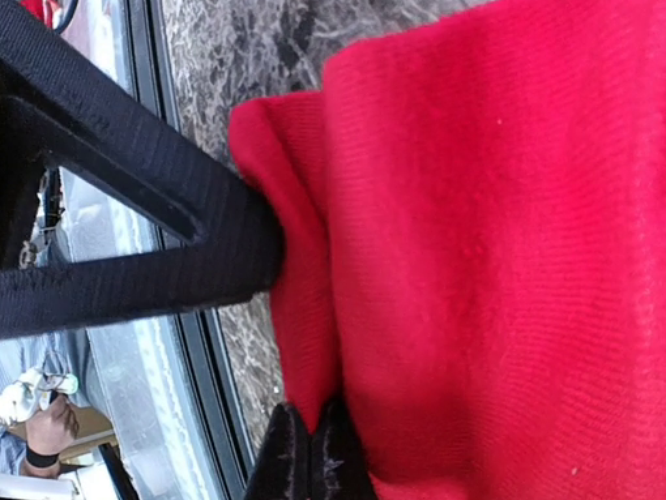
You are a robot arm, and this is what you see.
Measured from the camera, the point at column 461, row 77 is 0.052 m away.
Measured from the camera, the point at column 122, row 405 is 0.376 m away.
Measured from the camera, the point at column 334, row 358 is 0.078 m away.
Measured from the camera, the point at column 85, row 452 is 0.771 m away.
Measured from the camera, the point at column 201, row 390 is 0.163 m away.
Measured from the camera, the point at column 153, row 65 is 0.152 m away.
